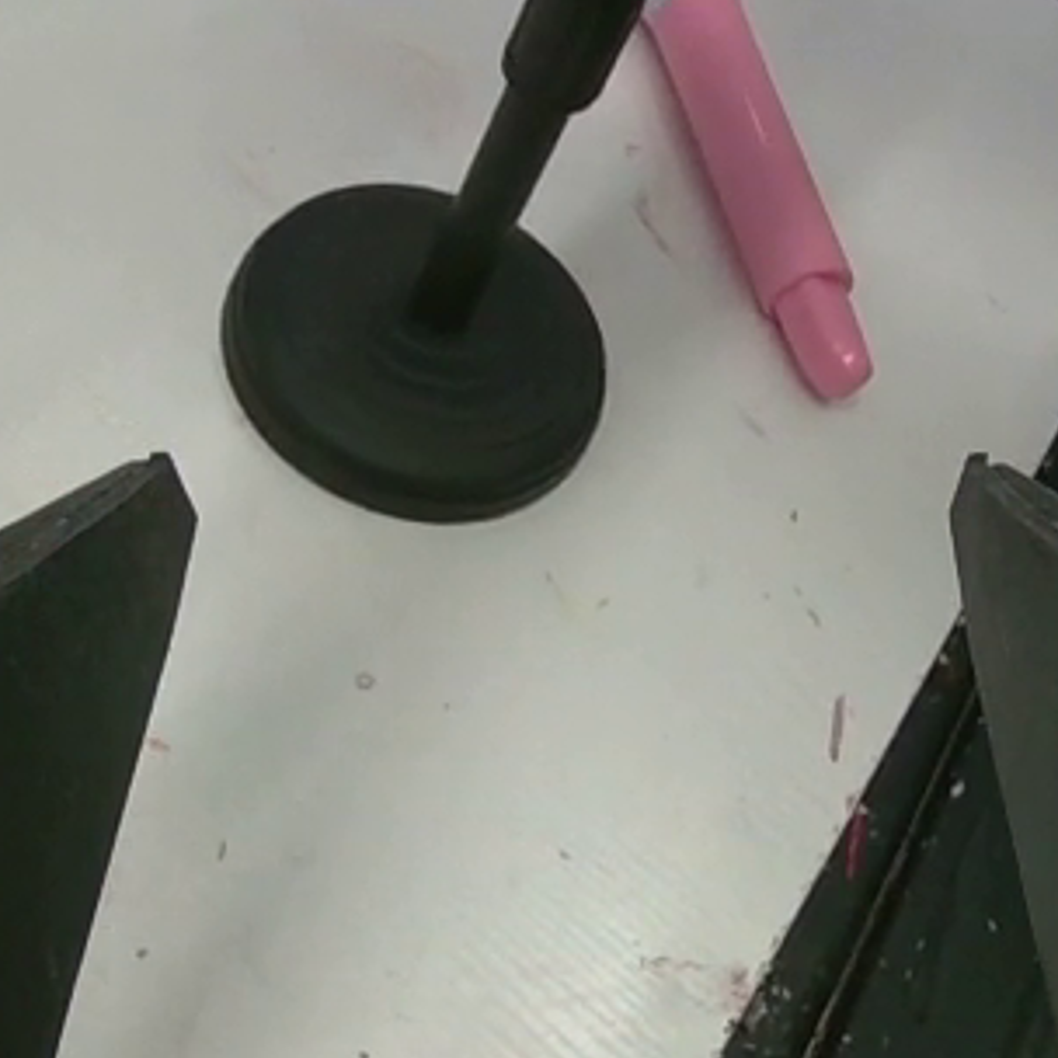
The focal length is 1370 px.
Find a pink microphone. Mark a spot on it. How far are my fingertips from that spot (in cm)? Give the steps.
Where the fingertips would meet: at (566, 502), depth ≈ 14.9 cm
Pink microphone: at (753, 158), depth ≈ 46.7 cm
Forward = object depth - fingertip depth = 46.7 - 14.9 = 31.8 cm
Right of the fingertips ≈ 5.0 cm
Down from the fingertips ≈ -7.7 cm
Distance = sqrt(forward^2 + right^2 + down^2) = sqrt(31.8^2 + 5.0^2 + (-7.7)^2) = 33.1 cm
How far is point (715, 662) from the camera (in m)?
0.370
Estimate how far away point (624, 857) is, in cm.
32.5
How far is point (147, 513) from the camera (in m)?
0.139
